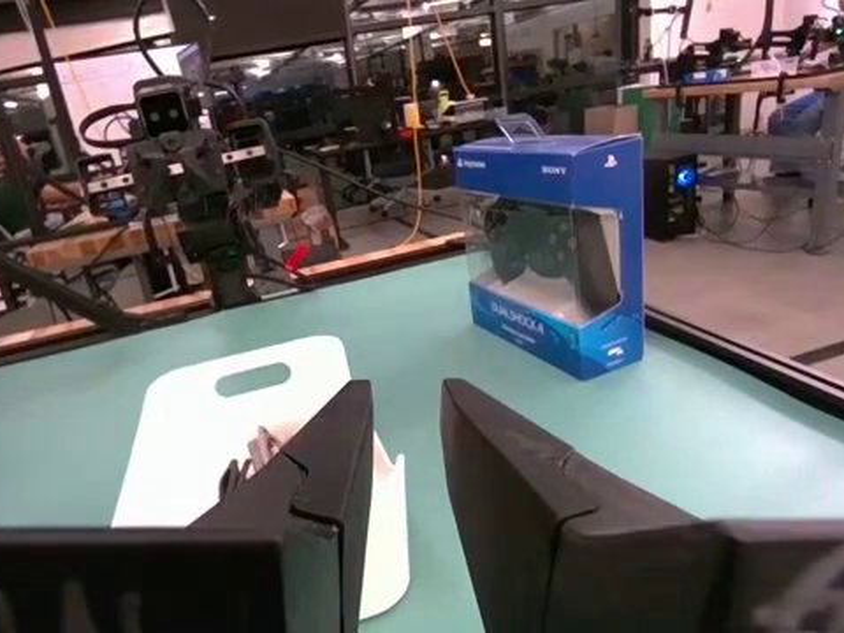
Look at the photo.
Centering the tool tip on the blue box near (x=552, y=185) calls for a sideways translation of 13.2 cm right.
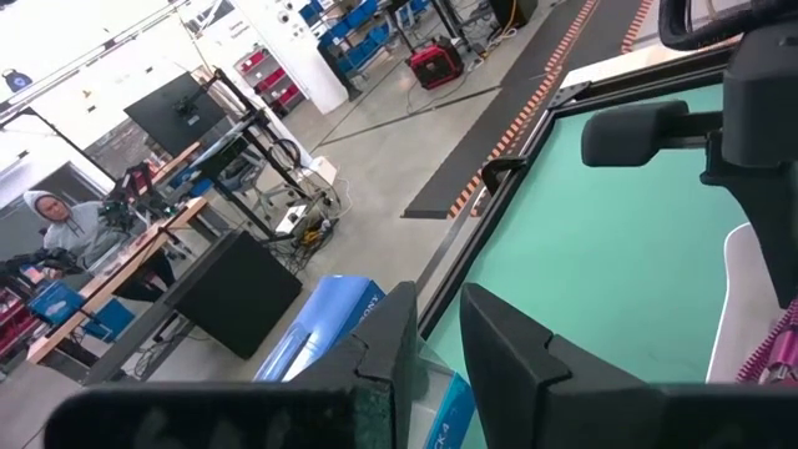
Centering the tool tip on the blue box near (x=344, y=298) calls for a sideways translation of 5.8 cm left.
